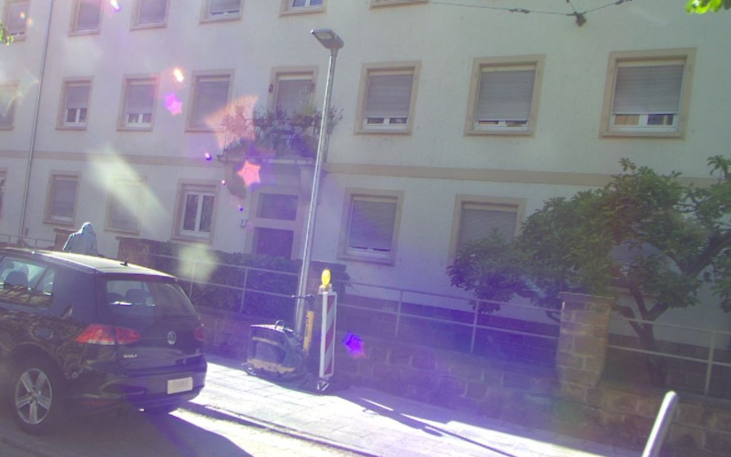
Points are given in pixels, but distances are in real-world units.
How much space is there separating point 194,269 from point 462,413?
4.96 meters

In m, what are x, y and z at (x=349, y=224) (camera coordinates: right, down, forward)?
(-0.42, -0.09, 16.25)

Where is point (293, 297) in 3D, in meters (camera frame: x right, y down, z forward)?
(-1.22, 1.11, 10.96)

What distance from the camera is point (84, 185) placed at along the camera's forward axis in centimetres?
1985

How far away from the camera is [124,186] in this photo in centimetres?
1936

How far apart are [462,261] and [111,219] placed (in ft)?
37.3

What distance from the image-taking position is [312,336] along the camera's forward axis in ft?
29.1

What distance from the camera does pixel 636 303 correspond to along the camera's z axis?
1356 centimetres

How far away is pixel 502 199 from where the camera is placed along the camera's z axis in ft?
48.5

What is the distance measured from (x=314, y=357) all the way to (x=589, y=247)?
4.39 m

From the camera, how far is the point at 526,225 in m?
11.8

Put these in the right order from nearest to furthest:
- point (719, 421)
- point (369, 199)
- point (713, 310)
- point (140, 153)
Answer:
1. point (719, 421)
2. point (713, 310)
3. point (369, 199)
4. point (140, 153)

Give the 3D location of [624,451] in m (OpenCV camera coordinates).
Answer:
(2.83, 2.38, 7.63)

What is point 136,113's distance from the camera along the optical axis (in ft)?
64.0

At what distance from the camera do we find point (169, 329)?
5.51 m

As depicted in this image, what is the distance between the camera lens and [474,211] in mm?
15169

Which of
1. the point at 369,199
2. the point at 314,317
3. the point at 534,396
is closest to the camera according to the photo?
the point at 534,396

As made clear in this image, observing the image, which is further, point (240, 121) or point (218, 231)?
point (218, 231)

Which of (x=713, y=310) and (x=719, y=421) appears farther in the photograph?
(x=713, y=310)

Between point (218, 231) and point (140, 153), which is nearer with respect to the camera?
point (218, 231)

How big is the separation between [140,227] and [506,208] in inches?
407

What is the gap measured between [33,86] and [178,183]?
24.5 ft

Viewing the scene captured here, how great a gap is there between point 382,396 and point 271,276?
296cm
